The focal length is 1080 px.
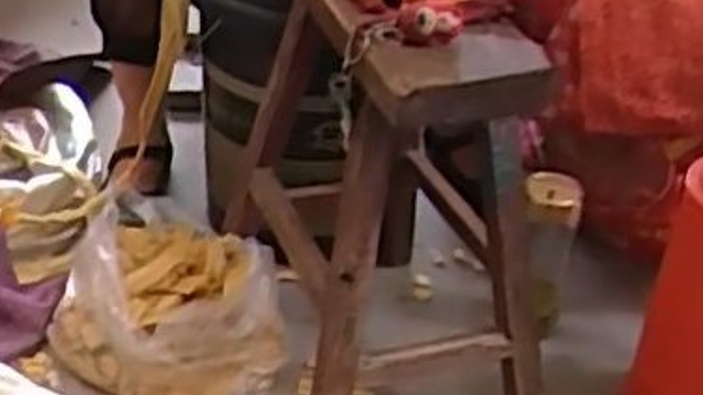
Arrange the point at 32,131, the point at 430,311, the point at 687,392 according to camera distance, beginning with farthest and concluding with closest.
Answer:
the point at 32,131, the point at 430,311, the point at 687,392

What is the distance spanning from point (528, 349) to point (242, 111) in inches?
18.32

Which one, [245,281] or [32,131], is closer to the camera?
[245,281]

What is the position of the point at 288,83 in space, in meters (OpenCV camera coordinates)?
(-0.070, -0.127, 1.206)

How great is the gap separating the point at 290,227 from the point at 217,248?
157mm

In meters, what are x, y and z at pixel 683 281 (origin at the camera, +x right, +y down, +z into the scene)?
(0.322, 0.082, 1.075)

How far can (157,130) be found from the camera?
1713mm

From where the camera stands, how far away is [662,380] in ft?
3.649

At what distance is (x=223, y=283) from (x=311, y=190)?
18.0cm

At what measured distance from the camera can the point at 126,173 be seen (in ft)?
4.682

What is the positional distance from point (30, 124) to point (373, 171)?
738 millimetres

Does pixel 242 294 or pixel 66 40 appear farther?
pixel 66 40

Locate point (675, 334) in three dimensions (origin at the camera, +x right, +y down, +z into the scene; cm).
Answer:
(32.1, 13.6, 109.4)

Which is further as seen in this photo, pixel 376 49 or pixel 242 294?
pixel 242 294

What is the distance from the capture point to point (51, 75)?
5.461 feet

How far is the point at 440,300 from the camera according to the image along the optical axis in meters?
1.365

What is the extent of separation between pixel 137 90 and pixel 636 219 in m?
0.659

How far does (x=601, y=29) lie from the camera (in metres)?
1.238

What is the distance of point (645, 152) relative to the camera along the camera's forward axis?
1321 mm

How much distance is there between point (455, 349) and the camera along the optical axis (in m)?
1.057

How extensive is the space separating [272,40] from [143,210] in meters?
0.283

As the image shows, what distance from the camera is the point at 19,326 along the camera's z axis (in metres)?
1.210

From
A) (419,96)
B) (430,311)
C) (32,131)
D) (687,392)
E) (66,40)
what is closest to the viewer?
(419,96)
